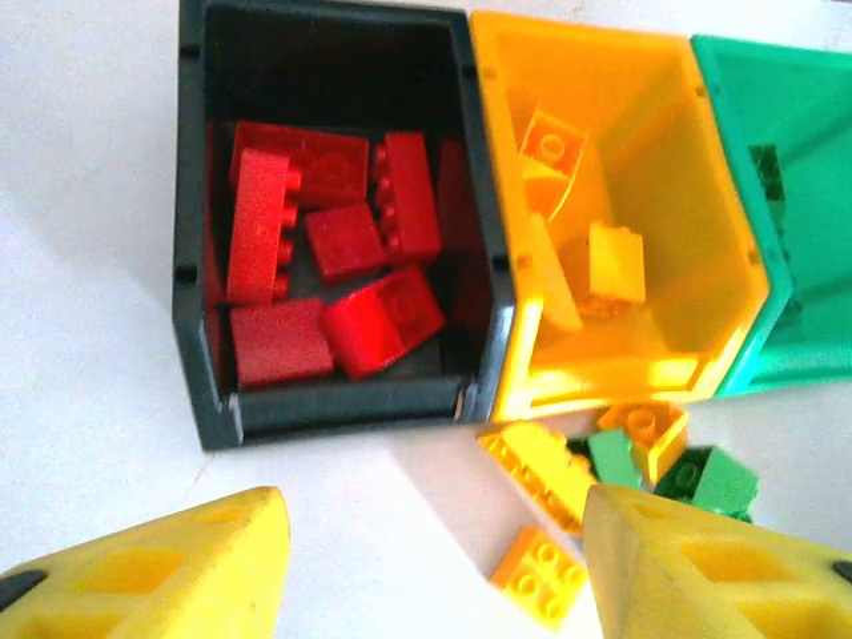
The green container at <782, 100> would linger in the frame longest under a pan in which direction, right or left?
(A) right (B) left

A

To place a caption next to the yellow lego at <537, 575> inside the gap between the yellow lego at <537, 575> and the gripper, should it sit to the right or left of the yellow lego at <537, 575>?
(A) left (B) right

A

In a horizontally flipped copy of this photo, which side of the red lego at <377, 325> would the yellow lego at <537, 575> be on: left or right?
(A) right (B) left

B

Of the two upright gridlines in a rule-of-thirds overlay, which one, left or right, is closer to the yellow container at <652, 176>?
(A) left (B) right

B

